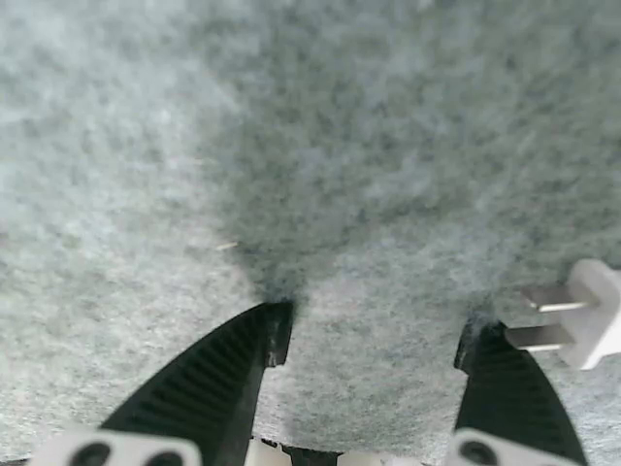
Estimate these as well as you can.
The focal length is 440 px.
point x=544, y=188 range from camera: 82 millimeters
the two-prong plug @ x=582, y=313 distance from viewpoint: 106 millimeters
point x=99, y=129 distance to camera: 74 millimeters
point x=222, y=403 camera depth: 90 millimeters
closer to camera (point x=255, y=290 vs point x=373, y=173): point x=373, y=173
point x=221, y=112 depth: 71 millimeters
